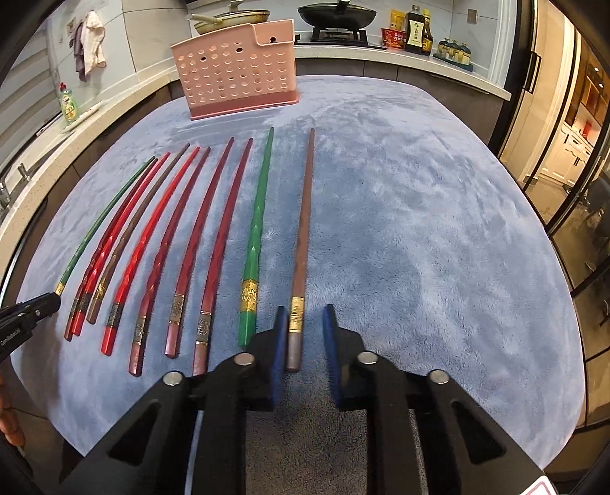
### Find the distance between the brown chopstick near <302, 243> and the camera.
149 millimetres

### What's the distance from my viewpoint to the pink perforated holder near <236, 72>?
253 millimetres

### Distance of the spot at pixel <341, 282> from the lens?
134 millimetres

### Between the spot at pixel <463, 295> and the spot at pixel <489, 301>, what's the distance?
23 millimetres

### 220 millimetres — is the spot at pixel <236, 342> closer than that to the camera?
Yes

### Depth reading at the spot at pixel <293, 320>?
119 millimetres

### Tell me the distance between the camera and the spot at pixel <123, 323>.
123 millimetres

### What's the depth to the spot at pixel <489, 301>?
118 millimetres

